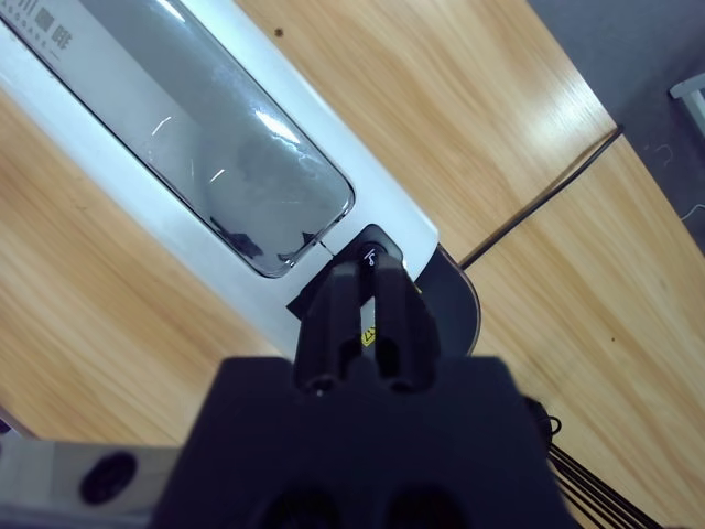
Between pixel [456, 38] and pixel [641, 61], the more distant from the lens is pixel [641, 61].
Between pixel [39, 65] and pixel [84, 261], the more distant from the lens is pixel [84, 261].
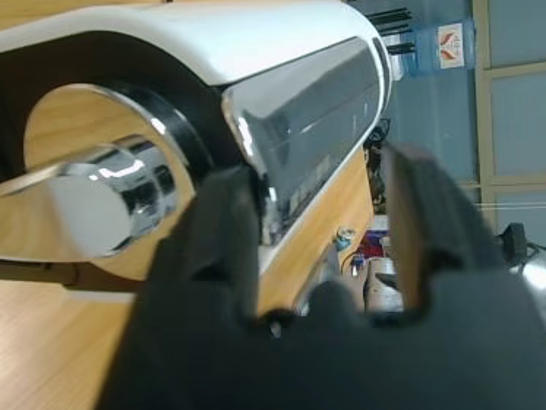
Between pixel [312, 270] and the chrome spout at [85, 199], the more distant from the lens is pixel [312, 270].
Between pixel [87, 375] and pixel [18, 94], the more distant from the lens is pixel [87, 375].
